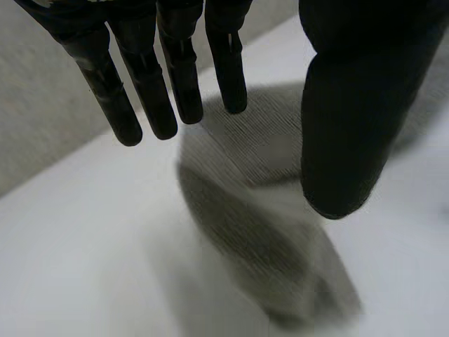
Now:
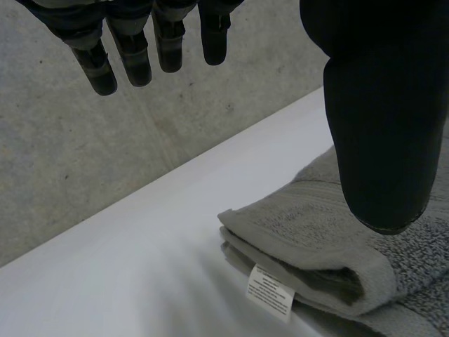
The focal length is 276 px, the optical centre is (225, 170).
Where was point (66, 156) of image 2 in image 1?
[68, 82]
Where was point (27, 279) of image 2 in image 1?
[58, 186]
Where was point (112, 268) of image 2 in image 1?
[129, 174]
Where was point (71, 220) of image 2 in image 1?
[81, 140]
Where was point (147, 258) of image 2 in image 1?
[156, 165]
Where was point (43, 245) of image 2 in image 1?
[60, 162]
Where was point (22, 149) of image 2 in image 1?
[27, 76]
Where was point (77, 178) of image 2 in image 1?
[81, 103]
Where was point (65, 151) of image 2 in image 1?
[66, 77]
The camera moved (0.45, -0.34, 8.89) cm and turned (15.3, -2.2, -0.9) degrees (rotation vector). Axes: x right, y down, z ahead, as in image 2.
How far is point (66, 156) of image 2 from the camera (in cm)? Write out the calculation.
In image 1: (68, 82)
Lens distortion: small
Without the rotation = (68, 82) rotated by (-15.3, 2.2, 0.9) degrees = (89, 157)
Parallax in x = 89 - 66 = 23 px
Pixels from centre = 89 - 225 = -136 px
Depth = (focal length * move right - pixels from centre * move ahead) / parallax = (276 * 0.45 - (-136) * 8.89) / 23 = (124.2 - (-1209.04)) / 23 = 1333.24 / 23 = 58.0 cm
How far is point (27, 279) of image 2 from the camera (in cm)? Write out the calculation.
In image 1: (58, 186)
Lens distortion: small
Without the rotation = (58, 186) rotated by (-15.3, 2.2, 0.9) degrees = (63, 259)
Parallax in x = 63 - 27 = 36 px
Pixels from centre = 63 - 225 = -162 px
Depth = (focal length * move right - pixels from centre * move ahead) / parallax = (276 * 0.45 - (-162) * 8.89) / 36 = (124.2 - (-1440.18)) / 36 = 1564.38 / 36 = 43.5 cm
